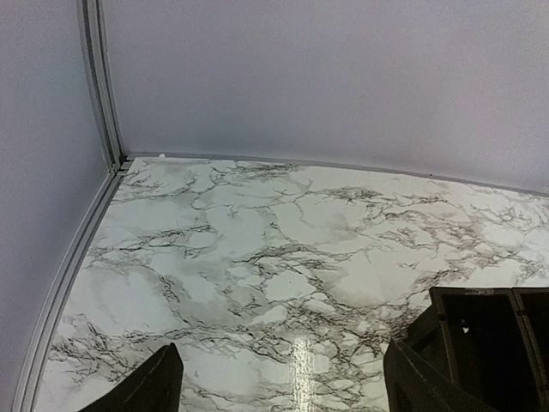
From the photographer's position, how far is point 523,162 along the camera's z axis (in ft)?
1.75

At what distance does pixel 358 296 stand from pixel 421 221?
19.4 centimetres

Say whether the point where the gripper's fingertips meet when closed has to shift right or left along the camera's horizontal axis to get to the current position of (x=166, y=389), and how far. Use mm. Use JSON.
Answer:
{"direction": "left", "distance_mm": 39}

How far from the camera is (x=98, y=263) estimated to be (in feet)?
1.03

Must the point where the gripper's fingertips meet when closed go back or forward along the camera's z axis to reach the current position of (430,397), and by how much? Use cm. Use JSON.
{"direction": "back", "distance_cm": 3.6}

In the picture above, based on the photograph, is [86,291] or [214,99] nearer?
[86,291]

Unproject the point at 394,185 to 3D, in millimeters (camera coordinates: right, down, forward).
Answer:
(206, -47, 495)

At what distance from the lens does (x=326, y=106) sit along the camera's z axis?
0.46m

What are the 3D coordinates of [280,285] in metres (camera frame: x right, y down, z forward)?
(0.001, 0.085, 0.329)

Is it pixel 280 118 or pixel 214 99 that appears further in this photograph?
pixel 280 118

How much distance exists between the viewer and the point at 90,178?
43.0 cm

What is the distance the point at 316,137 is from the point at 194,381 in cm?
42.4

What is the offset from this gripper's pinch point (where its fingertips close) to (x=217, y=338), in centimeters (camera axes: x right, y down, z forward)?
(-6.5, 7.7, 18.0)

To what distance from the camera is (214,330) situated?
0.28 metres

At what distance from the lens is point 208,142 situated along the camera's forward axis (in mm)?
504

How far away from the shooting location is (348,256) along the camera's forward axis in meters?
0.37

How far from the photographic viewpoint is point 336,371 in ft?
0.85

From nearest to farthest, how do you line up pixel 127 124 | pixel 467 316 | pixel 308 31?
1. pixel 467 316
2. pixel 308 31
3. pixel 127 124

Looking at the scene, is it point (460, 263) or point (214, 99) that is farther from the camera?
point (214, 99)

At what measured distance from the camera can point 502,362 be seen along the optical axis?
0.742ft

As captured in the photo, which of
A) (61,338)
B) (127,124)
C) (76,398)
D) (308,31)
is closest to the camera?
(76,398)

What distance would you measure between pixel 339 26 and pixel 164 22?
264 millimetres

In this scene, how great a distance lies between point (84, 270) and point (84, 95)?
286mm

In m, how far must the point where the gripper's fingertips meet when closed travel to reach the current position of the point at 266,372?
0.19

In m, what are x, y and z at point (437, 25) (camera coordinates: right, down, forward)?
(0.253, -0.299, 0.351)

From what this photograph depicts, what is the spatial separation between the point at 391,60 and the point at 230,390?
0.50m

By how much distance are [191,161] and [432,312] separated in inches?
16.78
